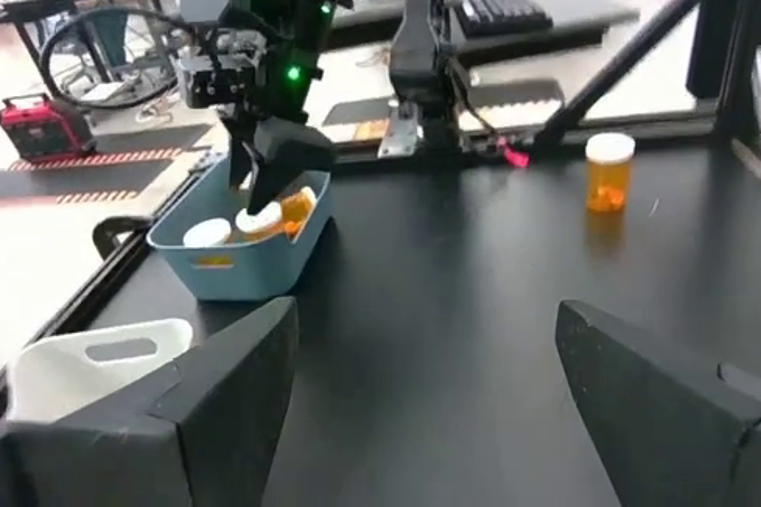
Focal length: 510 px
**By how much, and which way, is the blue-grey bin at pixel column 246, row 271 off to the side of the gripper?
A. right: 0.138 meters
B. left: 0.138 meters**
B. left: 0.138 meters

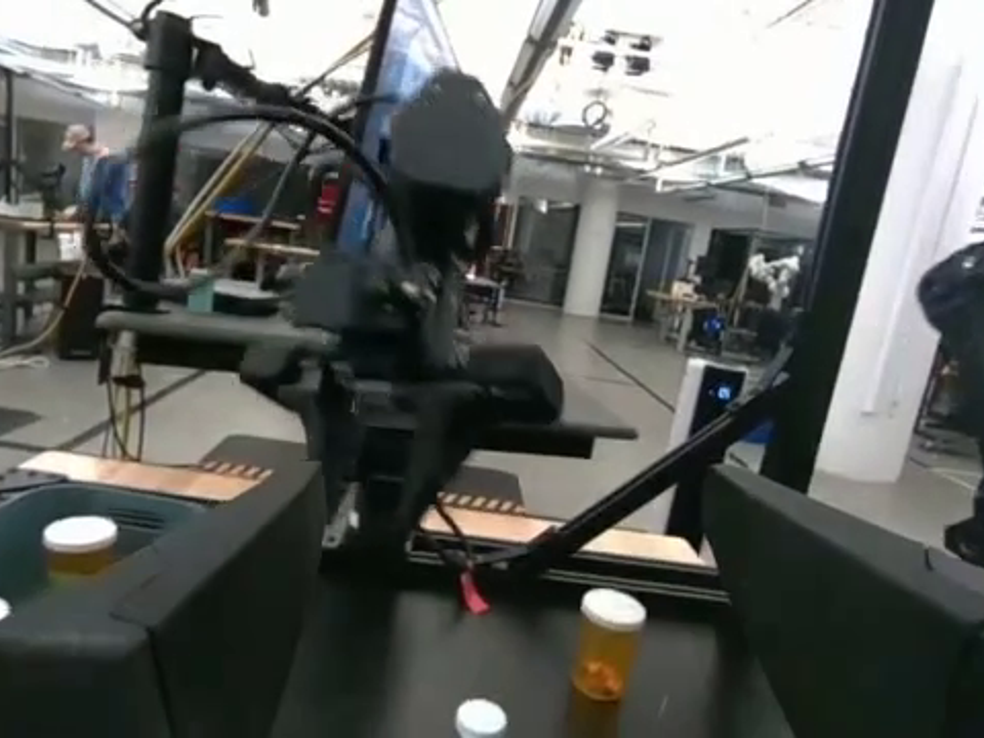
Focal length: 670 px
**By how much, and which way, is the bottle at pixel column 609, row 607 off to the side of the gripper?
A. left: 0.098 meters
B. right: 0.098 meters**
B. right: 0.098 meters

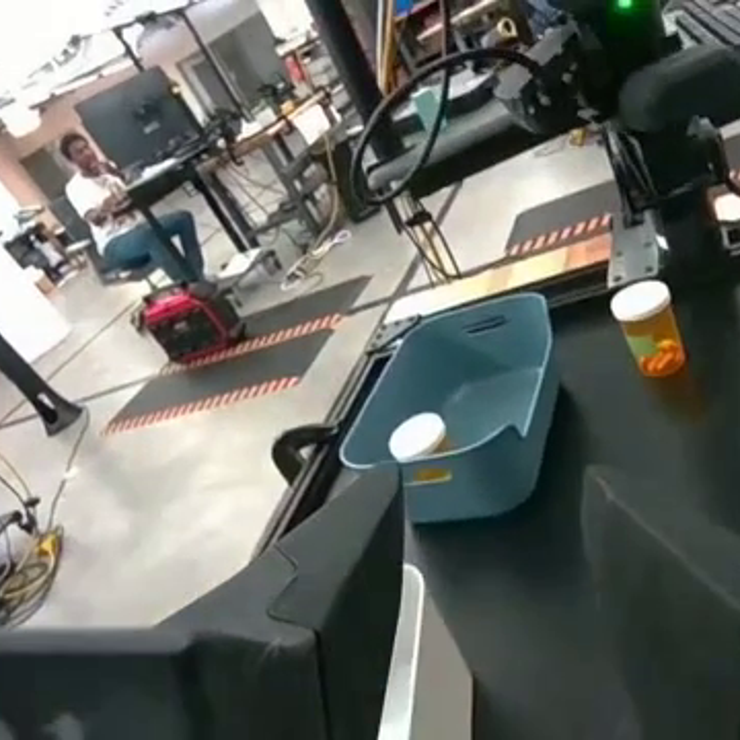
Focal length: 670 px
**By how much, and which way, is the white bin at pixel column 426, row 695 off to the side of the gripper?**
Left: 0.015 meters

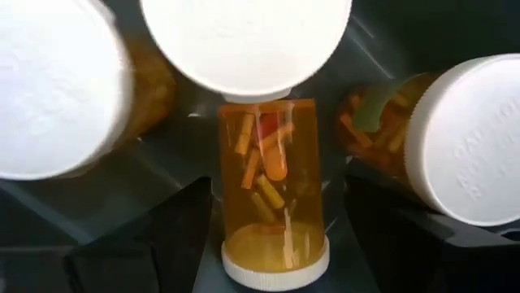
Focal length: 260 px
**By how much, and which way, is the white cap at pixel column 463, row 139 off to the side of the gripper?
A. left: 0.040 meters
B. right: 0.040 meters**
B. right: 0.040 meters

